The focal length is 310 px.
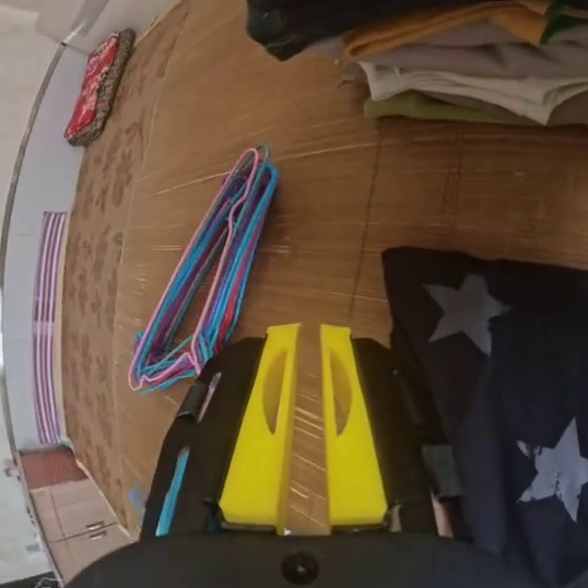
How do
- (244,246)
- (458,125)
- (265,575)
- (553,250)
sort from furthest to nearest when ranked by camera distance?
(244,246), (458,125), (553,250), (265,575)

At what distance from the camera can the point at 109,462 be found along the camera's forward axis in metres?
0.884

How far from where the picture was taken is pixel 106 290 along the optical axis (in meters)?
0.874

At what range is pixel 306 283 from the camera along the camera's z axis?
0.383 metres

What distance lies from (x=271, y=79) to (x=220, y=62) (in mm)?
230

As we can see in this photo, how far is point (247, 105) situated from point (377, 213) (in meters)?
0.350

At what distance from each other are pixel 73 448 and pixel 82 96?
180.4 centimetres

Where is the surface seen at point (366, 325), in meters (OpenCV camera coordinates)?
(0.078, 0.033, 0.325)

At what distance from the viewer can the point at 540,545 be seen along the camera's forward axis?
0.493 feet

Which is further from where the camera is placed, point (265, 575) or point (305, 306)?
point (305, 306)

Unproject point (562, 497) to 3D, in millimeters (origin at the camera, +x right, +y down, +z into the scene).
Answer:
(217, 160, 153)

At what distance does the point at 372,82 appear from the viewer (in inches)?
10.77

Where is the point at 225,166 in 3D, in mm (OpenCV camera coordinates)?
(-121, -225, 518)

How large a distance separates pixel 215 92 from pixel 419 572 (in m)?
0.743

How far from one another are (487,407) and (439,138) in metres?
0.273

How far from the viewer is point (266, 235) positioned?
0.437 m

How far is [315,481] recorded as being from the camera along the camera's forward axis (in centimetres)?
34.4

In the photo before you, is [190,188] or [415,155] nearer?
[415,155]

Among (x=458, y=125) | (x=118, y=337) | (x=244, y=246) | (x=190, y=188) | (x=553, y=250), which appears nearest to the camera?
(x=553, y=250)

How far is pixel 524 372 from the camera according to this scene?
20.2cm

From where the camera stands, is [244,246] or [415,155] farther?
[244,246]

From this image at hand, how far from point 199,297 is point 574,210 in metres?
0.479

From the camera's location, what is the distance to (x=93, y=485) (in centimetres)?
119.4
